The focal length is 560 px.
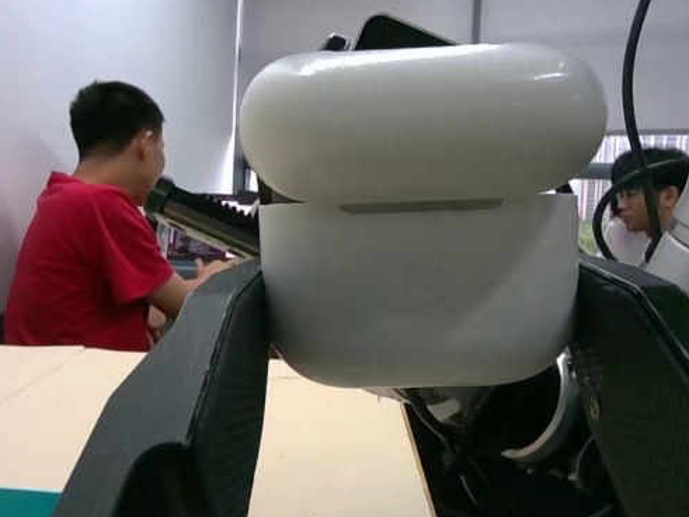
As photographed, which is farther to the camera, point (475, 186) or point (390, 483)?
point (390, 483)

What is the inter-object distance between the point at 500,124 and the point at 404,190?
16 mm

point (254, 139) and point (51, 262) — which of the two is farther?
point (51, 262)

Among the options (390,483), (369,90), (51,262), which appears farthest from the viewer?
(51,262)

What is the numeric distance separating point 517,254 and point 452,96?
2.7cm

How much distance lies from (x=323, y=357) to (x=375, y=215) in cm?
2.5

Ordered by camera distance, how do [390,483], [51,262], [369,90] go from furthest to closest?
1. [51,262]
2. [390,483]
3. [369,90]

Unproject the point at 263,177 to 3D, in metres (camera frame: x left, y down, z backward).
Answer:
(0.012, -0.012, -0.084)

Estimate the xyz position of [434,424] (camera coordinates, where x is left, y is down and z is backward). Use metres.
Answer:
(-0.044, 0.082, -0.275)

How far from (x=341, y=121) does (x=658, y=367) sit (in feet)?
0.169

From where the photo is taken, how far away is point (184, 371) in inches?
2.62

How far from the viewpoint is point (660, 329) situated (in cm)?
6.9

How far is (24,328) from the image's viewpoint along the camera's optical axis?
999 mm

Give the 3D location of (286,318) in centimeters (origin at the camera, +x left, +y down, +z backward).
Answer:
(0.9, 1.0, -9.2)

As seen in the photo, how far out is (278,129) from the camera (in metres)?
0.077

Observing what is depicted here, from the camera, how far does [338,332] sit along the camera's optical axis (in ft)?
0.296

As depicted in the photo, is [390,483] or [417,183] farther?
[390,483]

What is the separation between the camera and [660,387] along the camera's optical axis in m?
0.067

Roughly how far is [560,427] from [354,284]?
22.8 centimetres

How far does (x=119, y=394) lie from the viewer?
6.5cm

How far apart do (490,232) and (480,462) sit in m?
0.260

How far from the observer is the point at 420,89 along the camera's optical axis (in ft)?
0.245

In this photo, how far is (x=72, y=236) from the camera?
0.982 metres
